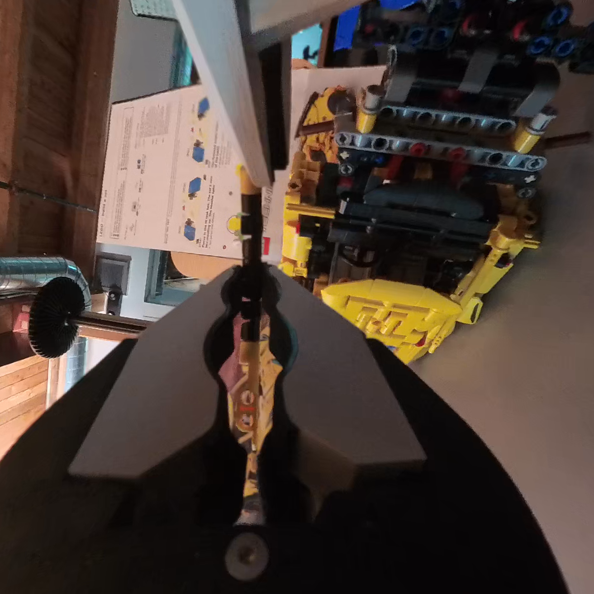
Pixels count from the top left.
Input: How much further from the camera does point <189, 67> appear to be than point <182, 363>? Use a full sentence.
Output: In this image, point <189, 67> is behind point <182, 363> by roughly 4.355 m.
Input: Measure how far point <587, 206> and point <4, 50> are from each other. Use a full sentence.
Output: The vector from point <587, 206> to point <4, 50> has a length of 3.790 m.
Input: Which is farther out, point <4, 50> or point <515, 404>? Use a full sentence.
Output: In this photo, of point <4, 50> and point <515, 404>, the more distant one is point <4, 50>.
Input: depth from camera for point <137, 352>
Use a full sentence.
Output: In this image, the depth of point <137, 352> is roughly 0.086 m.
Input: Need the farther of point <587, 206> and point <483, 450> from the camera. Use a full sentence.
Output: Depth comparison of point <587, 206> and point <483, 450>: the farther is point <587, 206>.
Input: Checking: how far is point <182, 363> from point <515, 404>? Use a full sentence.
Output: The direct distance between point <182, 363> and point <515, 404> works out to 0.165 m.
